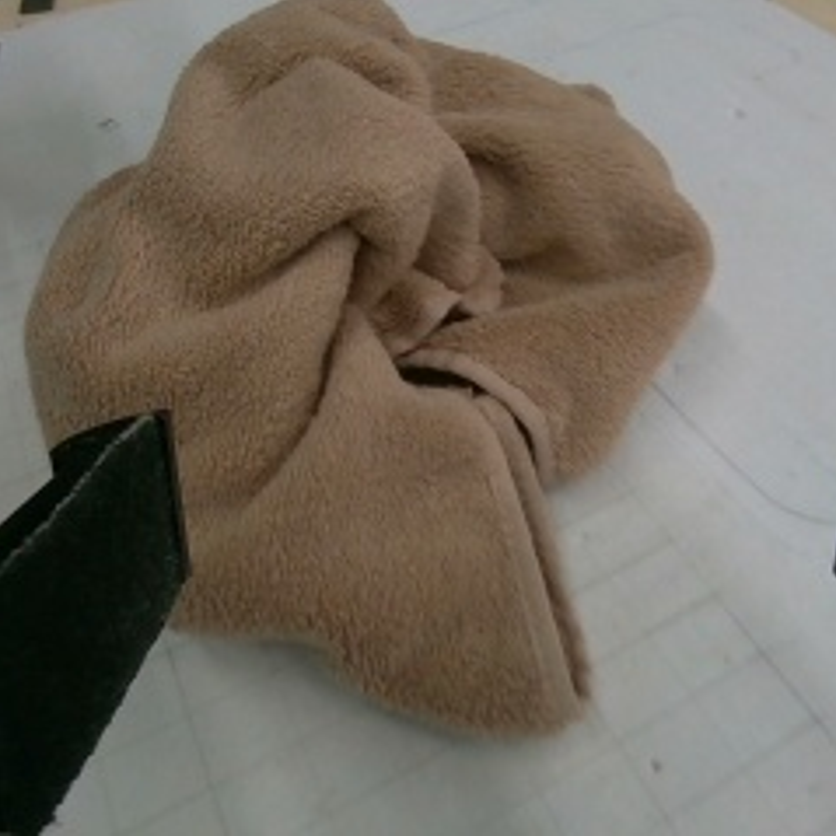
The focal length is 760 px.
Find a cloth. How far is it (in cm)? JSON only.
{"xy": [369, 330], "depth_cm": 20.5}
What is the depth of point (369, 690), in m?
0.184
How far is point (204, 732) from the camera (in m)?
0.193
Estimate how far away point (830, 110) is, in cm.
35.2
